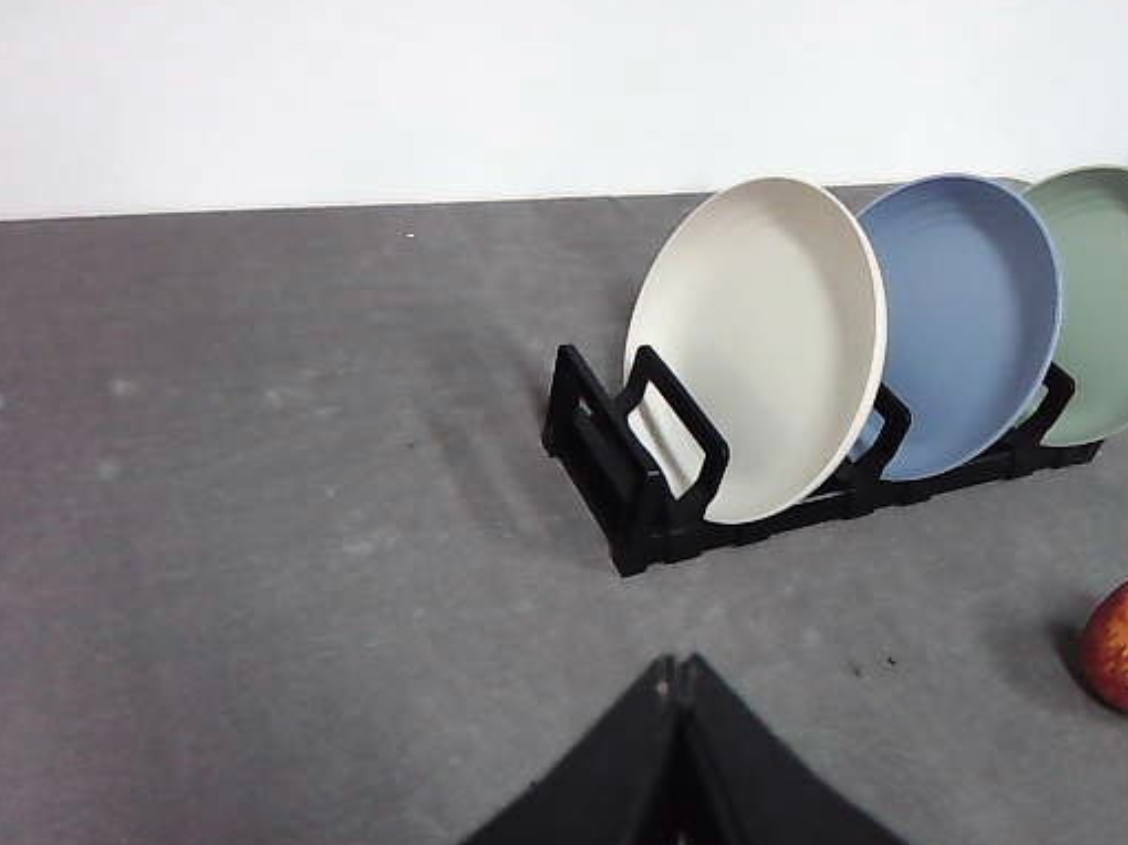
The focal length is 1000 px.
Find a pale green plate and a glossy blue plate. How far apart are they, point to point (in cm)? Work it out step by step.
Pale green plate: at (1124, 297), depth ≈ 70.8 cm
Glossy blue plate: at (963, 321), depth ≈ 65.0 cm
Difference across the image ≈ 13.2 cm
Depth difference = 70.8 - 65.0 = 5.8 cm
Distance = √(difference across the image² + depth difference²) = √(13.2² + 5.8²) = 14.4 cm
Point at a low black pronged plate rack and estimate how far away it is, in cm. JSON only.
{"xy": [642, 487], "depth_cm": 53.0}
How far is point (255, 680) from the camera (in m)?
0.473
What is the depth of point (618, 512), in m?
0.576
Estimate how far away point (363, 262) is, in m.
0.748
